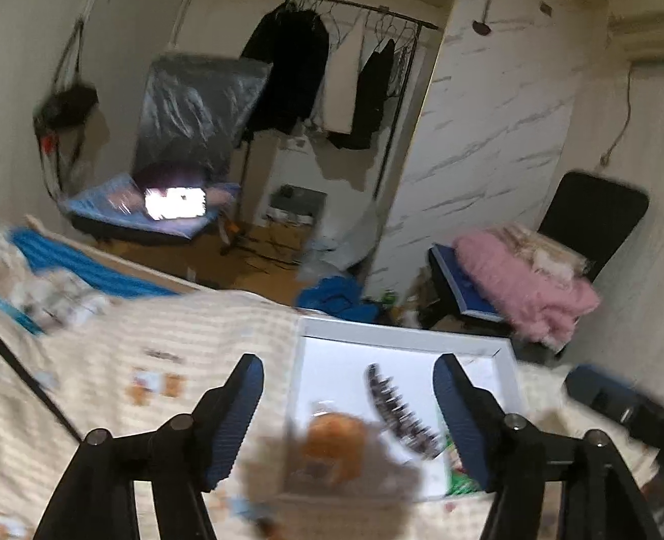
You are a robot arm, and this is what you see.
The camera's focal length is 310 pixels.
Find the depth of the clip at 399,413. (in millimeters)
roughly 292 millimeters
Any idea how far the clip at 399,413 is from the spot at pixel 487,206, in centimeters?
roughly 116.7 centimeters
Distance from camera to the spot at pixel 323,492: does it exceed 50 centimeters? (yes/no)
no
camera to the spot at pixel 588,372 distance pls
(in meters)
roughly 0.106 meters
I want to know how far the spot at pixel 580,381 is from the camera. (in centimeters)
roughly 10.7 centimeters
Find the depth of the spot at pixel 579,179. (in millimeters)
roughly 848 millimeters
